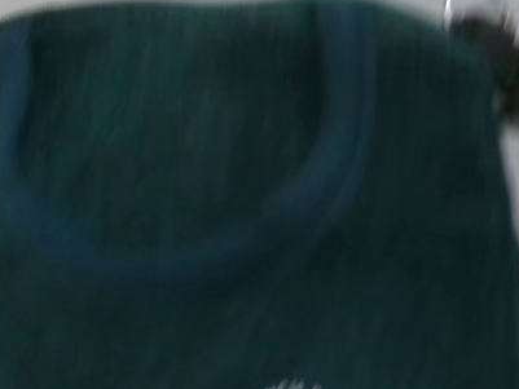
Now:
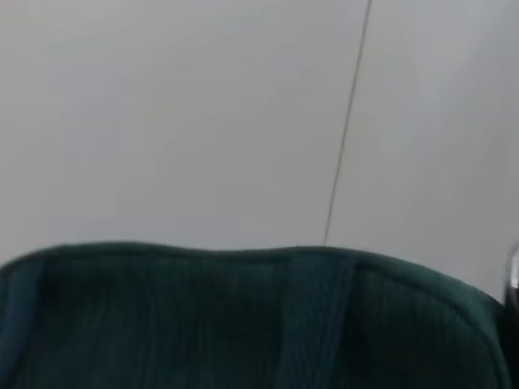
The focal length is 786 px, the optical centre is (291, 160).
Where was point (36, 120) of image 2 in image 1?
out of view
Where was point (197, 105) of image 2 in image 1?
out of view
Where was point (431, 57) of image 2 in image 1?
out of view
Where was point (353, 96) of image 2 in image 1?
out of view
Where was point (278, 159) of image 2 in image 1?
out of view
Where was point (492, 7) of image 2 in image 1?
out of view
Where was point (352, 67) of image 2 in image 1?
out of view
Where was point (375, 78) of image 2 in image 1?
out of view
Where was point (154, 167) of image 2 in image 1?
out of view
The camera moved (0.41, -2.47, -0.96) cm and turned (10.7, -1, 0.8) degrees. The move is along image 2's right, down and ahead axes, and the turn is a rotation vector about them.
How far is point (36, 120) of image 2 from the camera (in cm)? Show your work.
In image 1: out of view, so can't triangulate
Depth ~ 46.2 cm
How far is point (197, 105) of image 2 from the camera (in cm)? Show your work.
In image 1: out of view, so can't triangulate
Depth ~ 56.4 cm
